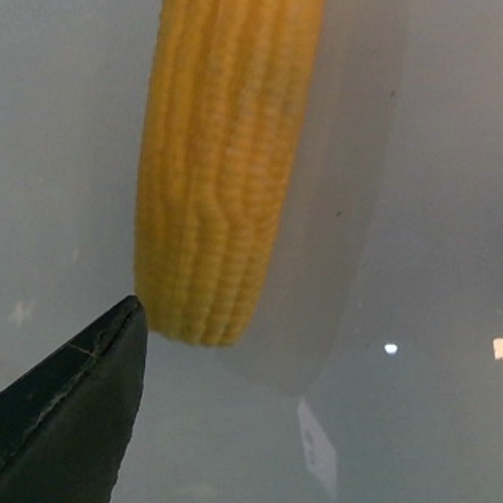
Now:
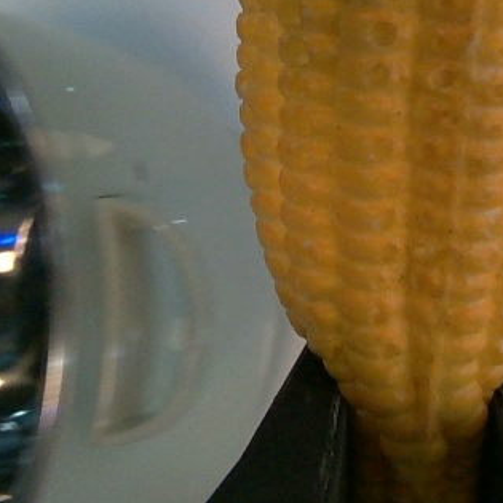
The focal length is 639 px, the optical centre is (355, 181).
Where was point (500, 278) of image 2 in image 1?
moved
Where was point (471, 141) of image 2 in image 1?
moved
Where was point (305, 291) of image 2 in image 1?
moved
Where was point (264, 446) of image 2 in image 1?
on the gripper
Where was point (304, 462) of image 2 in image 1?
on the gripper
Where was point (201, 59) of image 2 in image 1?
out of view
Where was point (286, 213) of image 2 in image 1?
moved
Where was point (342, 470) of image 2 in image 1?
on the gripper
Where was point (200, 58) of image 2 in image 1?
out of view
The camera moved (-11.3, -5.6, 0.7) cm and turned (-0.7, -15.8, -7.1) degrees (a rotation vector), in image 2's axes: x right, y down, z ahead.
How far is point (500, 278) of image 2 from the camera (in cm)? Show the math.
Same point in image 1: it moved, so can't triangulate
Estimated depth ≈ 7.0 cm
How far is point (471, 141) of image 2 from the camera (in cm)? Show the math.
Same point in image 1: it moved, so can't triangulate
Estimated depth ≈ 6.5 cm
